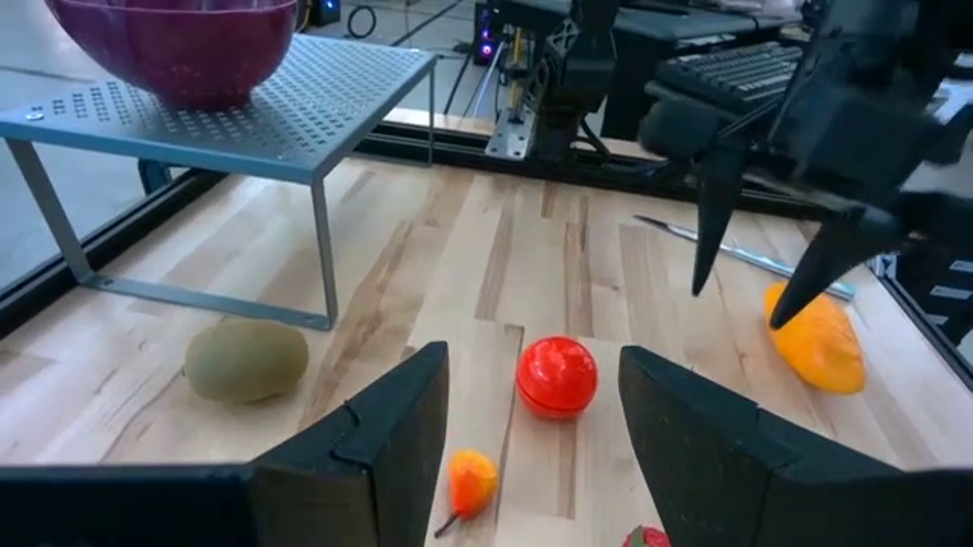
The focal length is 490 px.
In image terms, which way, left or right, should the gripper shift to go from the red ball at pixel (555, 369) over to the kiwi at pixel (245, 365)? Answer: left
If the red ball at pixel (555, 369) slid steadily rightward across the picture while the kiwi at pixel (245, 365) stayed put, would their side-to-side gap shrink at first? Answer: no
